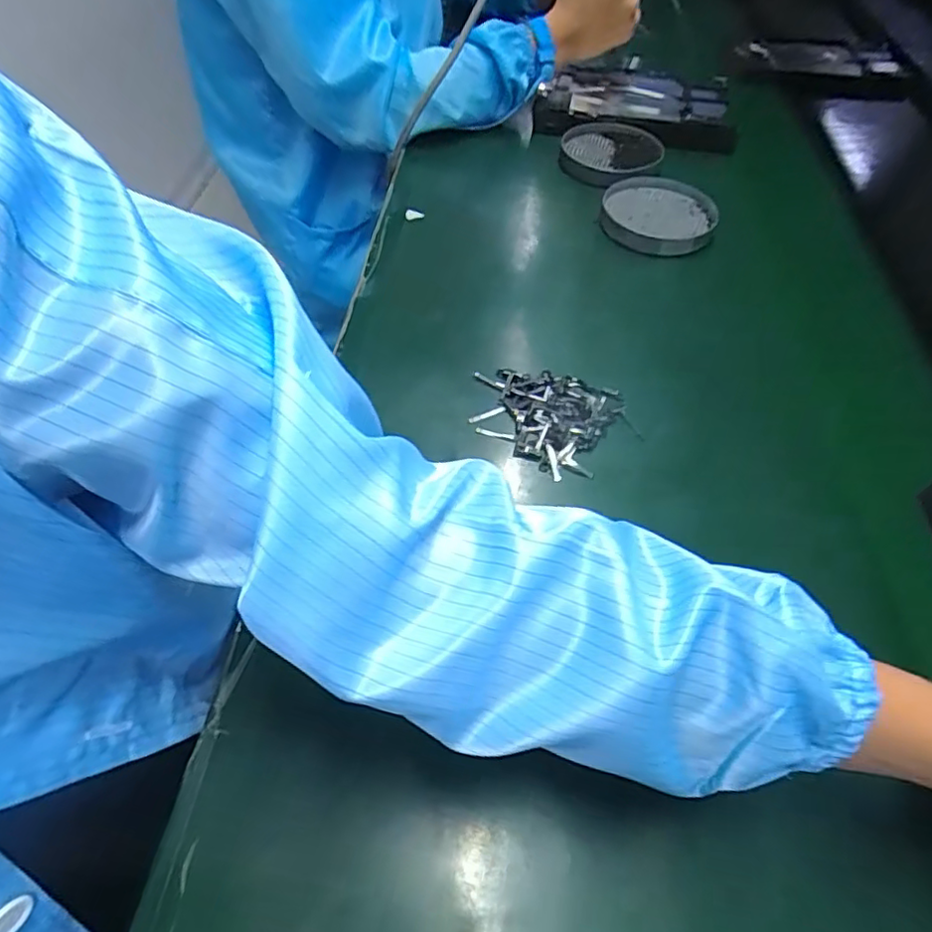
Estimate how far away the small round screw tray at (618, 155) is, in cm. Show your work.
Edges: (560, 140), (662, 161)
True size: about 12.3 cm
Size in the image = sqrt((662 - 560)^2 + (161 - 140)^2) = 104 px
Focal length: about 600 px
Depth = focal length * true size / size in the image = 600 * 12.3 / 104 = 71.0 cm
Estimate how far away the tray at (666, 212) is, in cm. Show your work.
Edges: (599, 216), (718, 216)
True size: about 12.5 cm
Size in the image = 718 - 599 = 119 px
Depth = focal length * true size / size in the image = 600 * 12.5 / 119 = 63.0 cm
